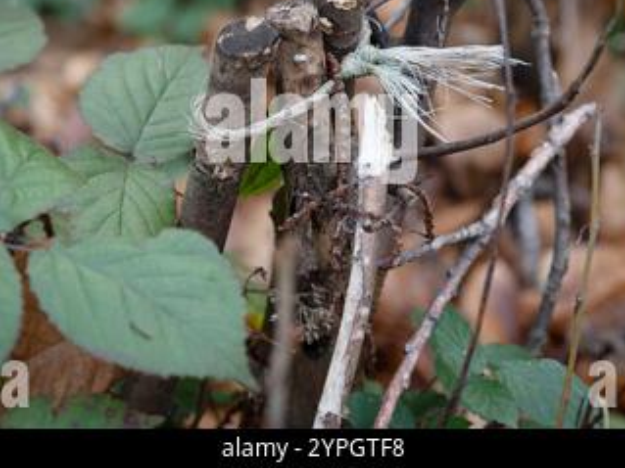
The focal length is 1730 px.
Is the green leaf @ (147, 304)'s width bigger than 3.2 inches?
No
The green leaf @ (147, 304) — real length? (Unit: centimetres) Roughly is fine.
7
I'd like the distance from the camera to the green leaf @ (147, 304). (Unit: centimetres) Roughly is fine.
57
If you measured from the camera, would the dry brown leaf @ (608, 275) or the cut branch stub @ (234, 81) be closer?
cut branch stub
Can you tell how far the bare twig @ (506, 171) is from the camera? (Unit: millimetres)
566
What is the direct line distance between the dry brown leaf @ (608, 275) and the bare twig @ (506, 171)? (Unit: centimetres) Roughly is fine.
46
